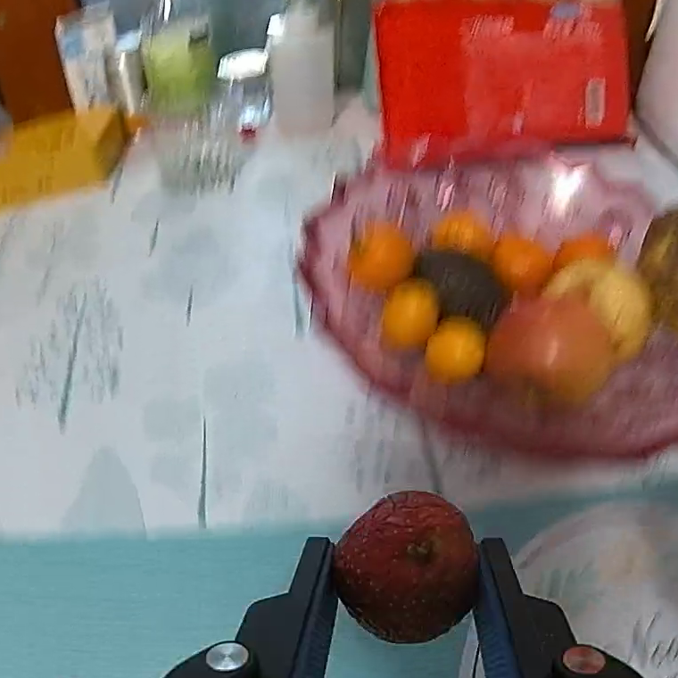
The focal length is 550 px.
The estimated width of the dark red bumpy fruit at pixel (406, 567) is 31 mm.
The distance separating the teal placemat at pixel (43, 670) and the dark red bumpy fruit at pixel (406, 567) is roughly 242 mm.
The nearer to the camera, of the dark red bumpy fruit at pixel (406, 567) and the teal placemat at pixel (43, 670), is the dark red bumpy fruit.
